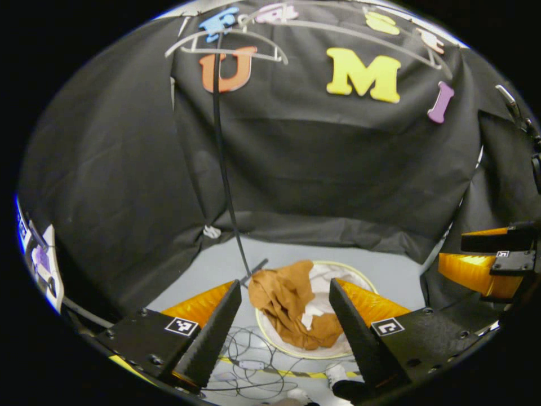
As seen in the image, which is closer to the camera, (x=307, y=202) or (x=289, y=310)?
(x=289, y=310)

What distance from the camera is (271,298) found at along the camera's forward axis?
0.46 metres

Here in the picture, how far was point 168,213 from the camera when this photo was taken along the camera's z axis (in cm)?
91.6

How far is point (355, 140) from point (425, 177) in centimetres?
46.7

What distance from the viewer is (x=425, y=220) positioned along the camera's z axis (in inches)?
32.36

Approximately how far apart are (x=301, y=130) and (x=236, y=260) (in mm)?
880

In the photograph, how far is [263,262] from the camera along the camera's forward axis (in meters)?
1.01

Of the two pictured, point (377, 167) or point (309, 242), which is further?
point (309, 242)

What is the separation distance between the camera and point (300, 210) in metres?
1.01

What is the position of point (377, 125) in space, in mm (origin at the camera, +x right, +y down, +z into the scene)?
(451, -388, 610)

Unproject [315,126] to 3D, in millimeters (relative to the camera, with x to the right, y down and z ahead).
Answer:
(186, -373, 690)

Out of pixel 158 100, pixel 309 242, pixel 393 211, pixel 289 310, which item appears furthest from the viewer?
pixel 309 242

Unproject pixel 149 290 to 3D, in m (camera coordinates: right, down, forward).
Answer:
(-0.793, 0.609, 0.820)

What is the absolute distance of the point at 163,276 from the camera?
2.967 feet

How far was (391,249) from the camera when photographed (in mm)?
1004

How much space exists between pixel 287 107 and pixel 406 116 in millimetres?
541

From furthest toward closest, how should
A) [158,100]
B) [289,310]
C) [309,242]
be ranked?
[309,242], [158,100], [289,310]

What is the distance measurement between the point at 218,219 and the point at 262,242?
0.33 meters

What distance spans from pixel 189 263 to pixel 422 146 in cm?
150.2

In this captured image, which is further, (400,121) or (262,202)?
(262,202)

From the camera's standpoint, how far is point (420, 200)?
2.521 feet

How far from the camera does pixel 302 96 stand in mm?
619

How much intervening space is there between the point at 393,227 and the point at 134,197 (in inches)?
60.46
